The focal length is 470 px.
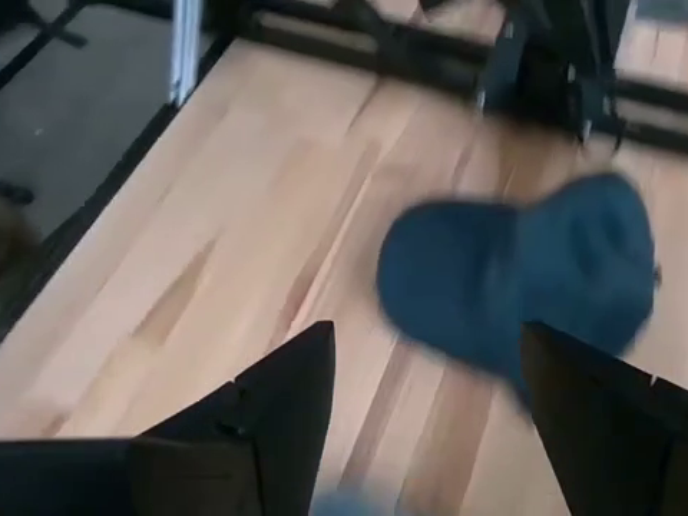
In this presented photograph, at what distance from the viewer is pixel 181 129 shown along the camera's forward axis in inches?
20.44

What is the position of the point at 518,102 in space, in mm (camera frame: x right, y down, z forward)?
(178, -159, 459)

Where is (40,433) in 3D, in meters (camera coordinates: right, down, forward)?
(-0.238, 0.139, 0.390)

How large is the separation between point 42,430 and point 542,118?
52.6 centimetres

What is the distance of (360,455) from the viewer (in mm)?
350

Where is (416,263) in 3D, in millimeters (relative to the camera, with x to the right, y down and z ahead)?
(61, 4, 383)

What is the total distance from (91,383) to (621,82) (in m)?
0.58

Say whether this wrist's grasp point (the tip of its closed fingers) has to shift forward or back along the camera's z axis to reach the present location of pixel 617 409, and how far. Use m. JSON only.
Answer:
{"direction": "back", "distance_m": 0.043}

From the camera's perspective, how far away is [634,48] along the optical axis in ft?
1.61

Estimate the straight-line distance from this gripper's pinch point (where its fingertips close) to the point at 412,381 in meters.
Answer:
0.28

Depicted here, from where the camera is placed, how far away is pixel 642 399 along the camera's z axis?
6.3cm

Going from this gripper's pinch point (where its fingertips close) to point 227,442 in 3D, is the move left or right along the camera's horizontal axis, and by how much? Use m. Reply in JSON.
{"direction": "left", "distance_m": 0.036}

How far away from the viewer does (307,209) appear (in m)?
0.45

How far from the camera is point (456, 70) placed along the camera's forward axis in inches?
19.21

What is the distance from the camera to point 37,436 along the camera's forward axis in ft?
1.28

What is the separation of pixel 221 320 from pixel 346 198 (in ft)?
0.53

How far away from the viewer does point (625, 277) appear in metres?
0.32

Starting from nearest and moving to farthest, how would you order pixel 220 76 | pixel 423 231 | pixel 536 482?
pixel 536 482 < pixel 423 231 < pixel 220 76

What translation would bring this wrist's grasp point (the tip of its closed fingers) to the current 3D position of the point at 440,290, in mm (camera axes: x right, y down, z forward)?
(55, 7, 256)

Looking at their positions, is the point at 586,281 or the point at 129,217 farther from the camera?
the point at 129,217

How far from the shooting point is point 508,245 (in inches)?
13.29

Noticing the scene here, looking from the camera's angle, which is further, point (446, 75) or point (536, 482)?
point (446, 75)

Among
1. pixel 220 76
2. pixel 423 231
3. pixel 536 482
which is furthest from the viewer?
pixel 220 76

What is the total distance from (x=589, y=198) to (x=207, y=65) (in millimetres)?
443

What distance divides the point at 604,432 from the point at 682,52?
59.2 centimetres

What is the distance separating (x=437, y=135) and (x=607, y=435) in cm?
43.9
